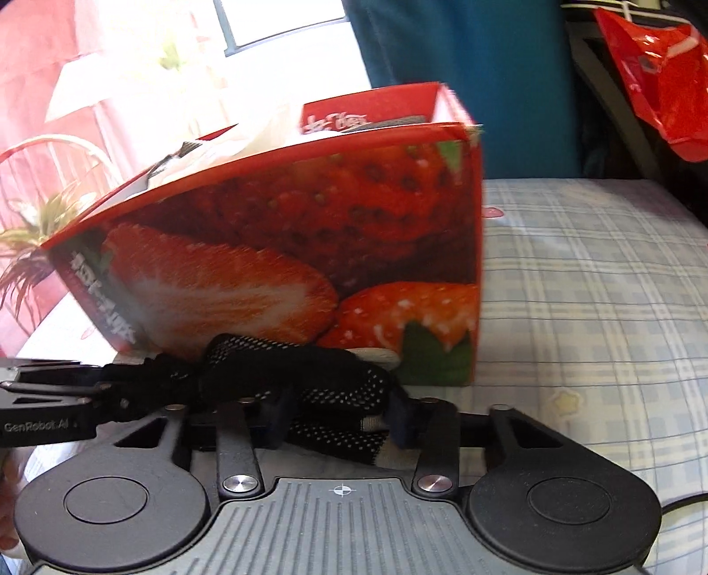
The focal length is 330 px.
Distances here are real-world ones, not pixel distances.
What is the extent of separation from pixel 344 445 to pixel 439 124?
0.398 feet

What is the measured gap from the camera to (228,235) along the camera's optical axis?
131 mm

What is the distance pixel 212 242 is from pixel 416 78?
0.369 m

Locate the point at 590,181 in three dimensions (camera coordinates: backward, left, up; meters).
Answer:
(-0.314, -0.330, 0.168)

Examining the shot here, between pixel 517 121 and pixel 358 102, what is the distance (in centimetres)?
21.9

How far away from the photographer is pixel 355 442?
0.127 metres

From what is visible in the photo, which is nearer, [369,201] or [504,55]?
[369,201]

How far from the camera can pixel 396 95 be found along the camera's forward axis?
0.843ft

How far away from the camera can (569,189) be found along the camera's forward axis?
30.4 cm

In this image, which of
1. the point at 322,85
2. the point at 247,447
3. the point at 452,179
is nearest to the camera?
the point at 247,447

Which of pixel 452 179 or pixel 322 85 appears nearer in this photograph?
pixel 452 179

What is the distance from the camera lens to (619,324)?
15.6 cm

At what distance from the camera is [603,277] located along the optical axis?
0.188 metres

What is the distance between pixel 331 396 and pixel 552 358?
0.129 metres

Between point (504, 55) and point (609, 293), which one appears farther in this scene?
point (504, 55)

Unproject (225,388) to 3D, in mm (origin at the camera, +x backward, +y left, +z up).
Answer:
(-153, 55, -38)

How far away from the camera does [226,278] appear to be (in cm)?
14.8

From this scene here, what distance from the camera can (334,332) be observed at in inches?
6.08

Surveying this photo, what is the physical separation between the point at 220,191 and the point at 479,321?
11.8 centimetres

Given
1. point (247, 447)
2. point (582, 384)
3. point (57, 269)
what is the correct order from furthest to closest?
point (57, 269) > point (582, 384) > point (247, 447)

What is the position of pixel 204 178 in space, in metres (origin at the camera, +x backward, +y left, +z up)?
(-0.114, 0.052, 0.051)

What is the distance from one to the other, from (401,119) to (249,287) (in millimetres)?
230

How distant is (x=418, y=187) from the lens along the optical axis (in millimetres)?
98
